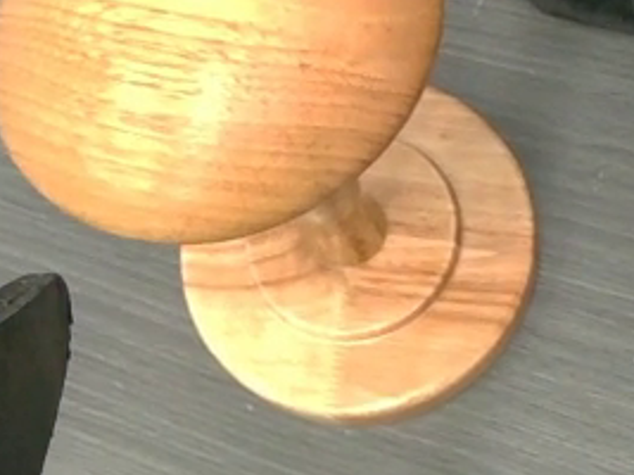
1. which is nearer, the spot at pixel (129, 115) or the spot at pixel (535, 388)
the spot at pixel (129, 115)
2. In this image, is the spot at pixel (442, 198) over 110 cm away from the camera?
no
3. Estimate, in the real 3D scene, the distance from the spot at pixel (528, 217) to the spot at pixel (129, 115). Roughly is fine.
23 cm
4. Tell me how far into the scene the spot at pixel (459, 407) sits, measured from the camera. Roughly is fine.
43 cm
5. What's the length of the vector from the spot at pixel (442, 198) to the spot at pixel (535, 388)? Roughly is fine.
9 cm
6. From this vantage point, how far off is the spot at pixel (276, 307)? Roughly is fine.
44 cm
